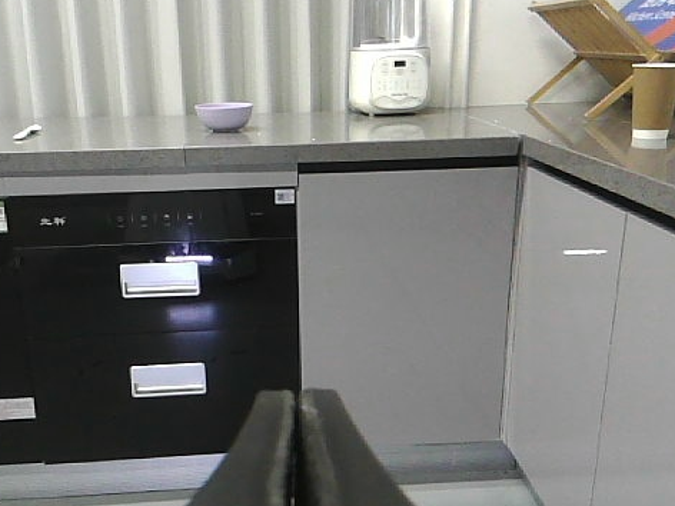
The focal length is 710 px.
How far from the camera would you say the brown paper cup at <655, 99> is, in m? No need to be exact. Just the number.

1.35

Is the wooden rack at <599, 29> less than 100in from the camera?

Yes.

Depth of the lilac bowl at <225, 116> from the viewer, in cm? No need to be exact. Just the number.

159

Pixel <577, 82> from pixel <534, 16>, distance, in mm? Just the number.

233

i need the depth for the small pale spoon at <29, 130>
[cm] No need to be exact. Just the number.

162

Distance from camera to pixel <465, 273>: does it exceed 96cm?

Yes.

